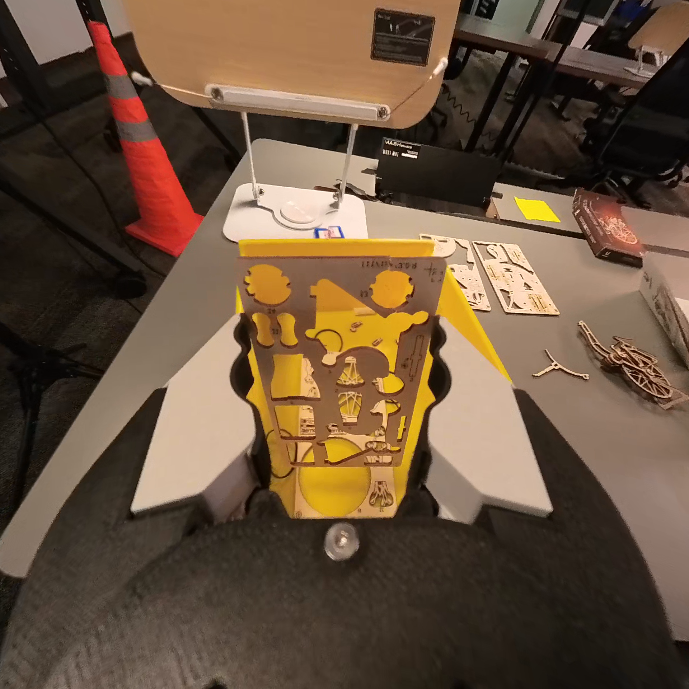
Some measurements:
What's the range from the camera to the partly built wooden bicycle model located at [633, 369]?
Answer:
Roughly 0.375m.
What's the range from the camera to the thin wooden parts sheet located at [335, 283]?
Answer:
Roughly 0.123m.
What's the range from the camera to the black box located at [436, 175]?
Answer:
Roughly 0.610m.
